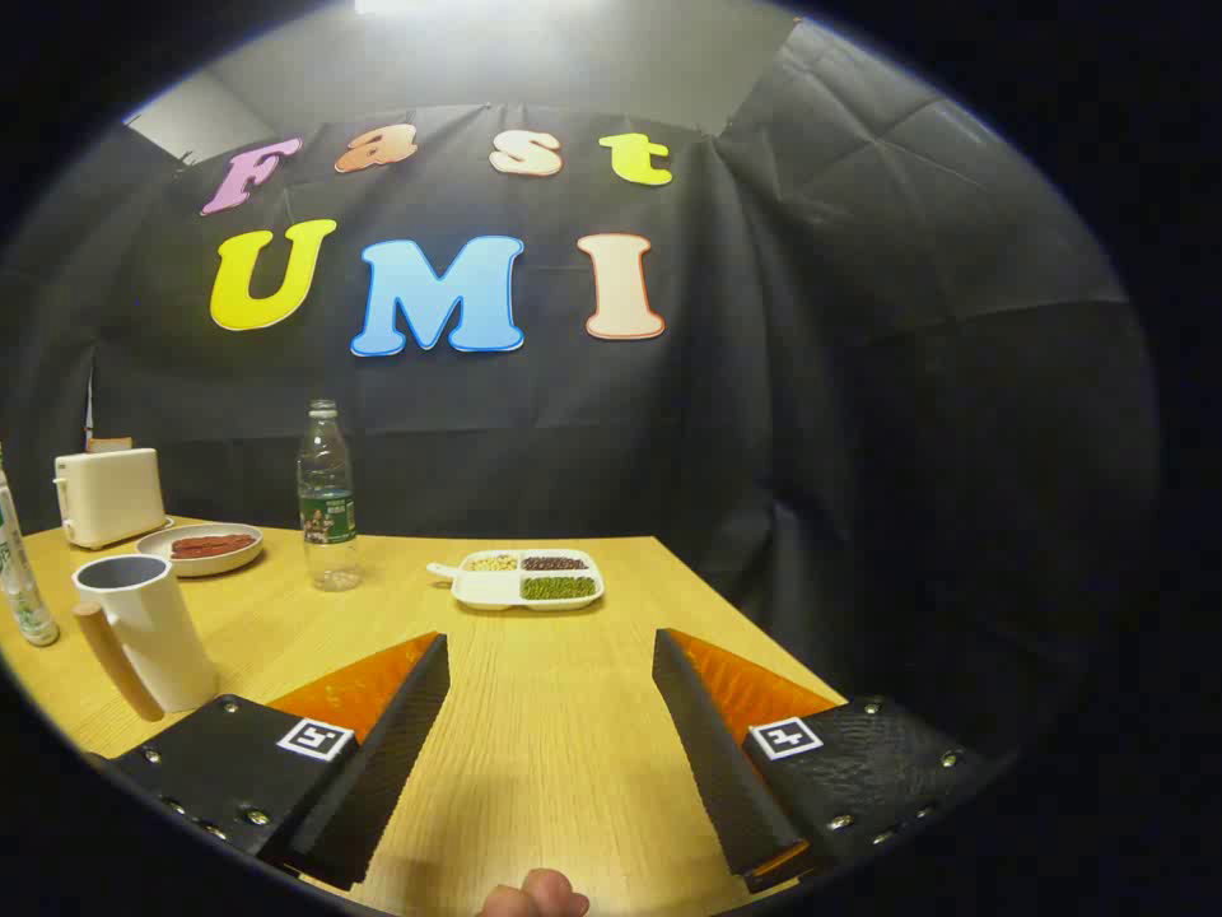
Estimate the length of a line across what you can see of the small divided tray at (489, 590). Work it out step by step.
True size ≈ 16.2 cm
Edge pixels: (451, 580), (602, 580)
Apparent size = 602 - 451 = 151 px
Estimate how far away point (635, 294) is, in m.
0.77
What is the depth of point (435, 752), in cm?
17.6
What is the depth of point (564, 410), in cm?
77.4
